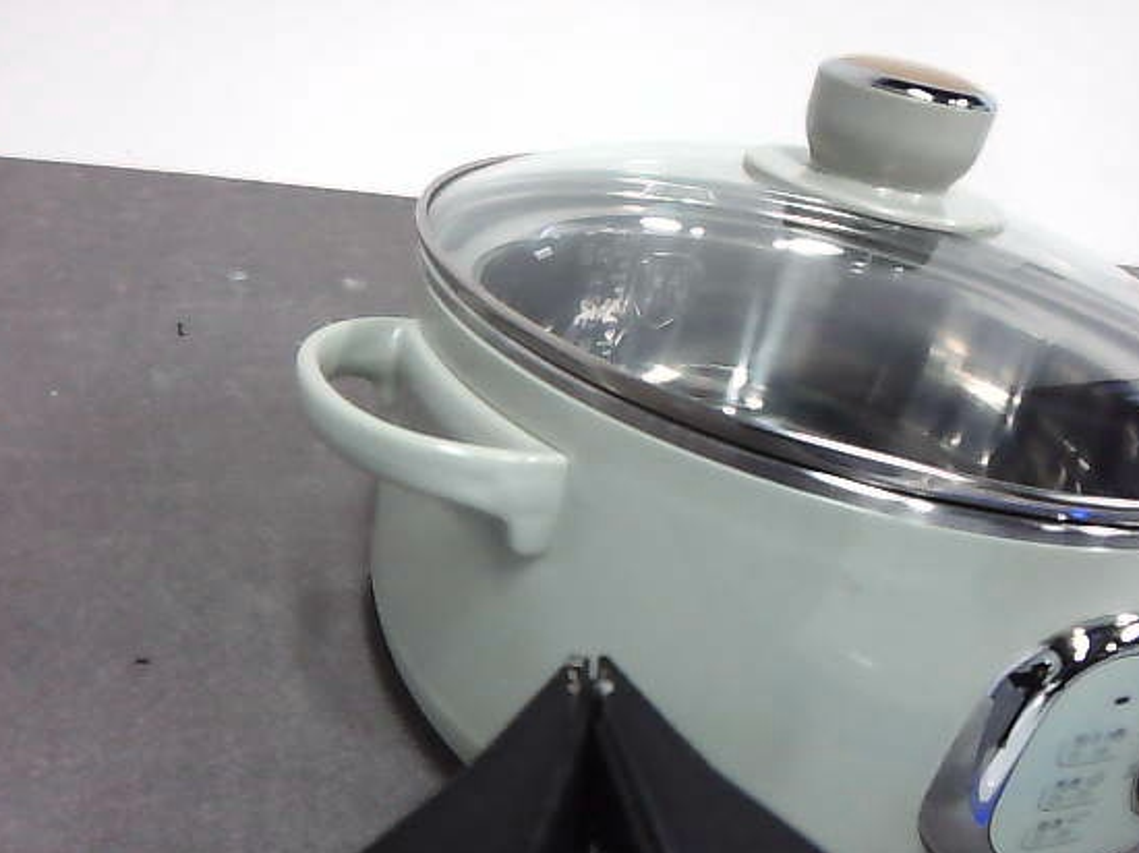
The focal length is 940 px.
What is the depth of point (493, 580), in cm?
22.5
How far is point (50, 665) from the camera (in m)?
0.283
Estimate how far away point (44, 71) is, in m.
0.632
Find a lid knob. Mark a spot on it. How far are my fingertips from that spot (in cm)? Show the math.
Where the fingertips would meet: at (588, 688), depth ≈ 13.3 cm
Lid knob: at (893, 123), depth ≈ 23.0 cm
Ahead = object depth - fingertip depth = 23.0 - 13.3 = 9.7 cm
Right of the fingertips ≈ 7.4 cm
Down from the fingertips ≈ -11.8 cm
Distance = sqrt(ahead^2 + right^2 + down^2) = sqrt(9.7^2 + 7.4^2 + (-11.8)^2) = 17.0 cm
